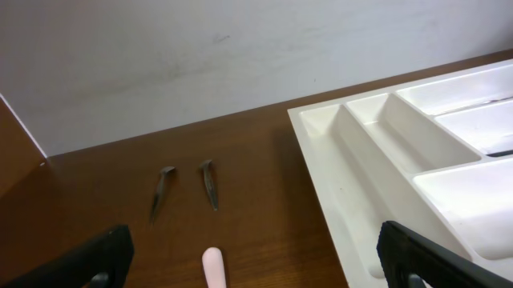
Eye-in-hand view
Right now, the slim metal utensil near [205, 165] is 0.366 meters from the gripper tips.
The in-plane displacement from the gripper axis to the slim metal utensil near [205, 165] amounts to 0.089 meters left and 0.158 meters down.
